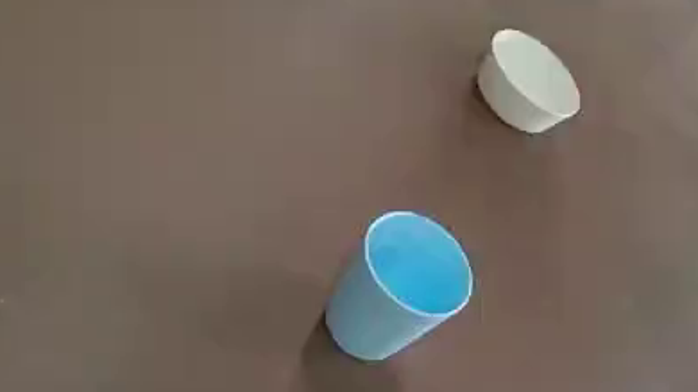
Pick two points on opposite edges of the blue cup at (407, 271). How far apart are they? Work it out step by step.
Real size ≈ 10.0 cm
Endpoints: (328, 324), (455, 240)
Size in the image = √((455 - 328)² + (324 - 240)²) = 152 px
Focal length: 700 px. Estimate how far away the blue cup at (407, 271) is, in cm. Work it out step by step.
Distance from the camera = focal length × real size / size in the image = 700 × 10.0 / 152 = 46.1 cm
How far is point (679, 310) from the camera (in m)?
0.727
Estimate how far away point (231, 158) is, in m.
0.500
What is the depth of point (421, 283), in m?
0.462
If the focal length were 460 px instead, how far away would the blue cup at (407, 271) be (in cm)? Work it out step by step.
Distance from the camera = focal length × real size / size in the image = 460 × 10.0 / 152 = 30.3 cm
